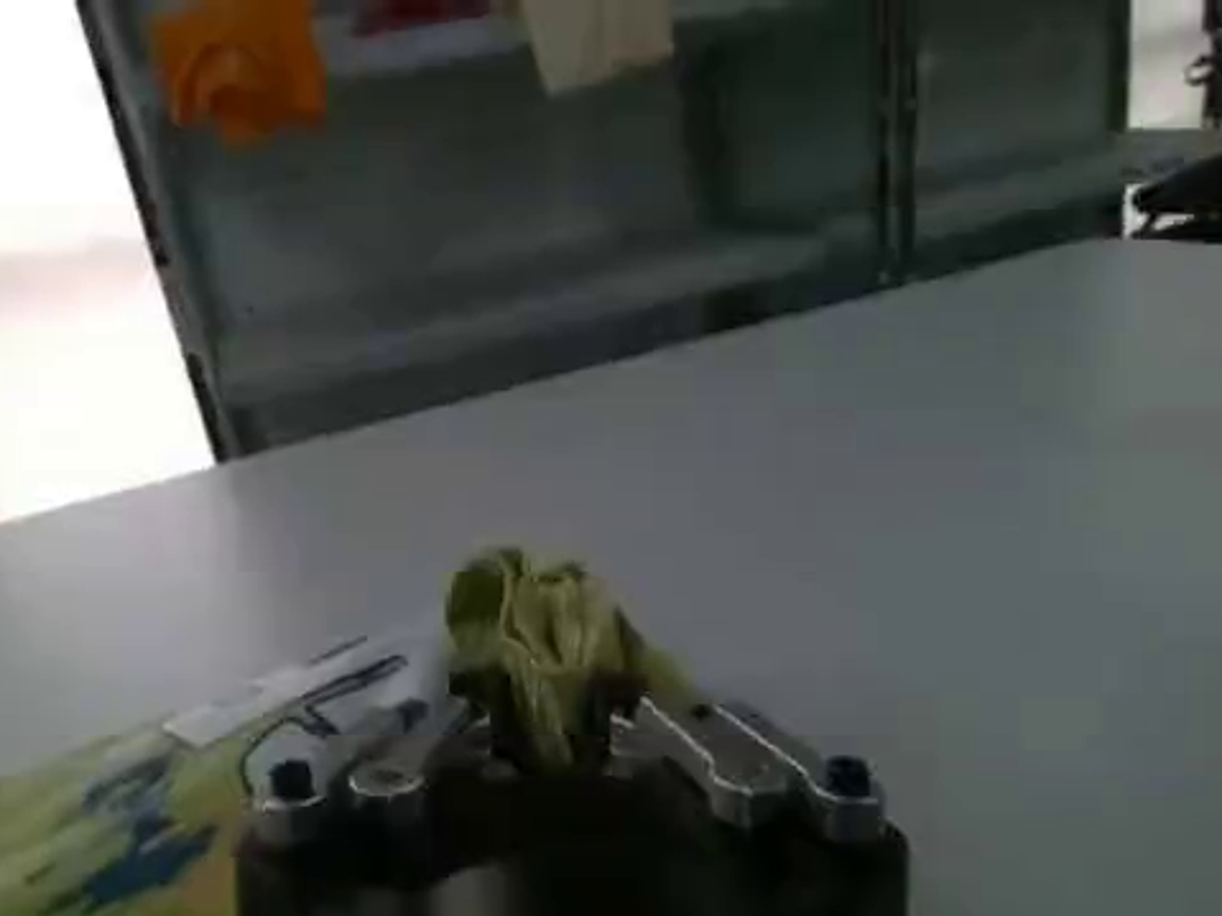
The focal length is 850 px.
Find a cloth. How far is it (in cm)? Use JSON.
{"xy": [238, 54], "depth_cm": 95.4}
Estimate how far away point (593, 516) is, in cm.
40.9
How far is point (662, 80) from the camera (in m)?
1.493
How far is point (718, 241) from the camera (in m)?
1.369
